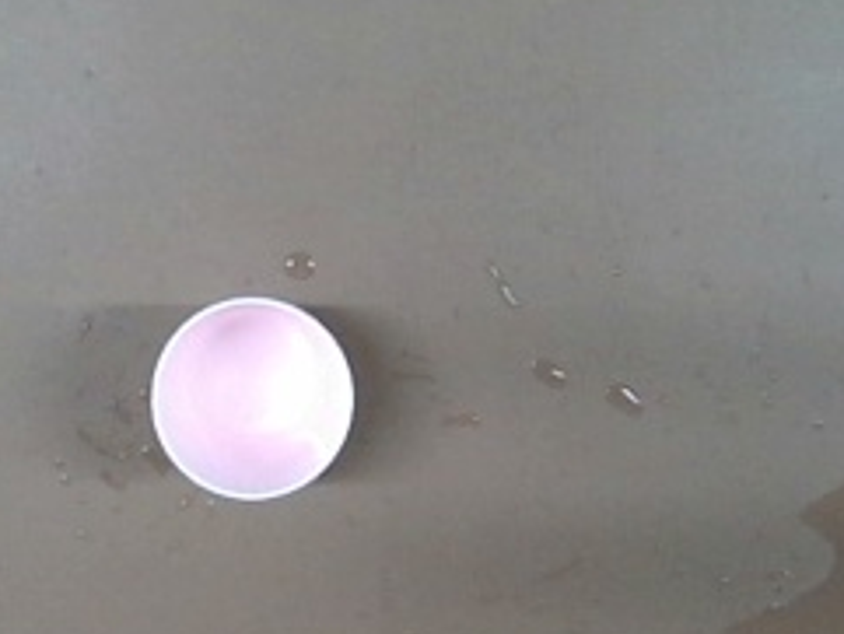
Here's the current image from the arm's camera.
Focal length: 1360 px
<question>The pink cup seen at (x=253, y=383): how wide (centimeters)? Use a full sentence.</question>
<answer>In reality, the pink cup seen at (x=253, y=383) is 8.1 centimeters wide.</answer>
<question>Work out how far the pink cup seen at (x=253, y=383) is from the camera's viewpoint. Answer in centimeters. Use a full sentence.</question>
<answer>From the viewpoint of this photo, the pink cup seen at (x=253, y=383) is 56.9 centimeters away.</answer>
